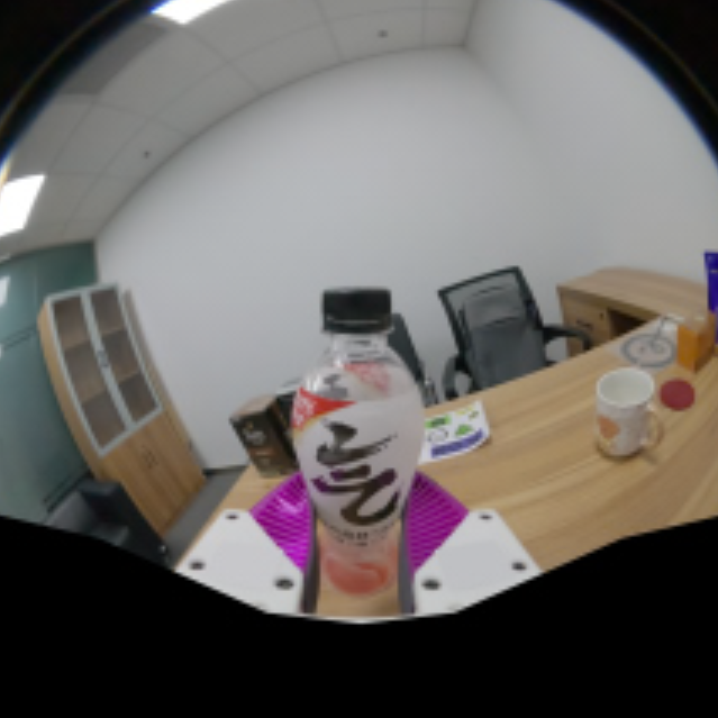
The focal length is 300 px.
### Report the depth value at the spot at pixel (x=551, y=224). In feet, please.
4.4

### Distance of the black office chair at (x=497, y=325) from camera < 7 ft?
yes

### Point to a wooden cabinet.
(x=112, y=392)

### What's the range from the camera to the spot at pixel (x=116, y=399), in feet?
5.0

### Point to a wooden table, then give the depth in feet.
(x=541, y=446), 1.1 ft

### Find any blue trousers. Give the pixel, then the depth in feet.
no blue trousers in view

